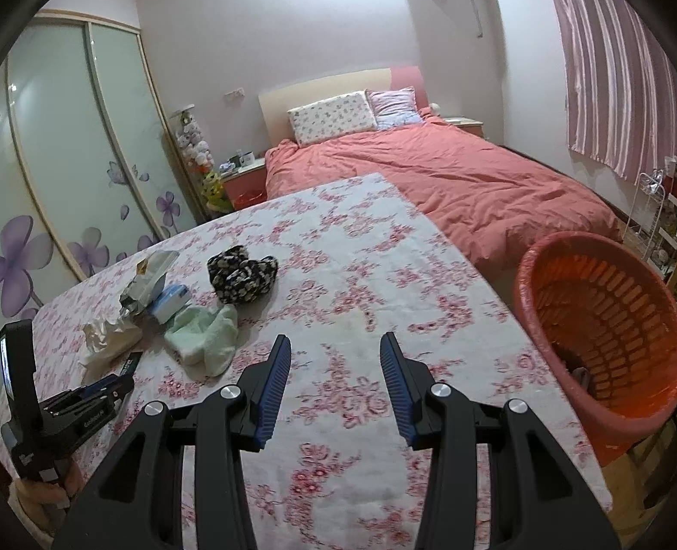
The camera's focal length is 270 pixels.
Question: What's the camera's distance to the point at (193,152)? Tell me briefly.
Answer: I'd say 1.802 meters.

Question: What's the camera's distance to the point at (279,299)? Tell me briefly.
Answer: I'd say 0.262 meters.

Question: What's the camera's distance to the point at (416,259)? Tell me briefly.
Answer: I'd say 0.266 meters.

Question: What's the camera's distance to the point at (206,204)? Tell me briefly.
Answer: I'd say 2.127 meters.

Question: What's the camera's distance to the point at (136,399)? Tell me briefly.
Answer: I'd say 0.189 meters.

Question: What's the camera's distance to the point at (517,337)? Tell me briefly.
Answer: I'd say 0.171 meters.

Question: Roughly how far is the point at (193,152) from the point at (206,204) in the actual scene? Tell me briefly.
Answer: I'd say 0.501 meters.

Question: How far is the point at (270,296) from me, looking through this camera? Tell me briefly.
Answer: Close to 0.269 meters.

